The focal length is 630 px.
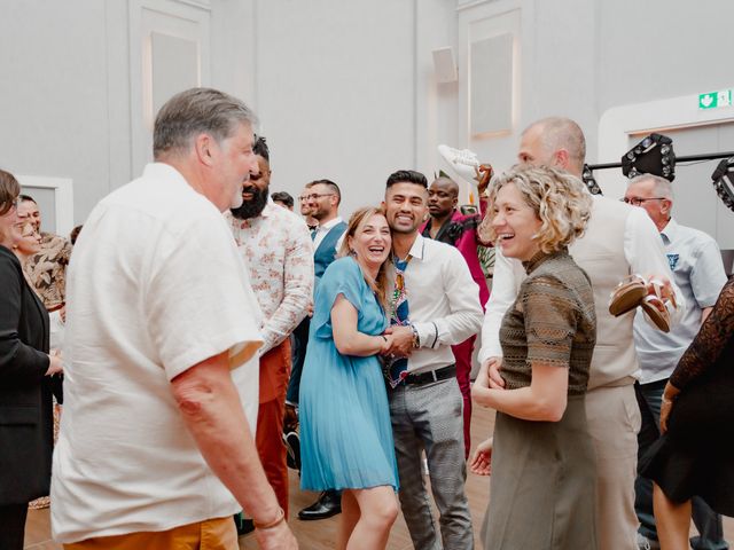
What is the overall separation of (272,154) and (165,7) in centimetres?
208

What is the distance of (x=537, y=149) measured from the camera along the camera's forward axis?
2.12 m

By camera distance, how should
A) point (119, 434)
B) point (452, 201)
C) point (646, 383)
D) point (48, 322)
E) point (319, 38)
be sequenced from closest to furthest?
point (119, 434), point (48, 322), point (646, 383), point (452, 201), point (319, 38)

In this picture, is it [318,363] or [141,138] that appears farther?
[141,138]

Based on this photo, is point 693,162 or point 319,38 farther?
point 319,38

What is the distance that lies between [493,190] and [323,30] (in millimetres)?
6462

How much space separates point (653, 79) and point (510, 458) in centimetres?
506

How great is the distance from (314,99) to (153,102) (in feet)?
6.22

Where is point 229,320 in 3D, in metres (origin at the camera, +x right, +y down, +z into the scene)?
(-0.24, 0.08, 1.08)

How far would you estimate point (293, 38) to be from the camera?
7691mm

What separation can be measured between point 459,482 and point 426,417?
282 mm

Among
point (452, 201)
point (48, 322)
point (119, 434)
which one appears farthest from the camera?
point (452, 201)

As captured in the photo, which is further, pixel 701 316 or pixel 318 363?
pixel 701 316

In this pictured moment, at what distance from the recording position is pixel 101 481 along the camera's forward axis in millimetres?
1149

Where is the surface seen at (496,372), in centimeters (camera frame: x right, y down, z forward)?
(34, 26, 168)

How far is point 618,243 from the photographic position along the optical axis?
1965 millimetres

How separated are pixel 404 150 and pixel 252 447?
6.47m

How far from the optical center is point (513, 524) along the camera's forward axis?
1541 millimetres

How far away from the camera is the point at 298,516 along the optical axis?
3.32 metres

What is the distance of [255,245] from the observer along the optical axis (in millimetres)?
2729

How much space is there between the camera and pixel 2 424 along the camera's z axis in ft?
6.45

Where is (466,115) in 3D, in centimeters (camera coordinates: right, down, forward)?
(113, -182, 716)

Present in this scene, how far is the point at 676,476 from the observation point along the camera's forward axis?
6.66ft
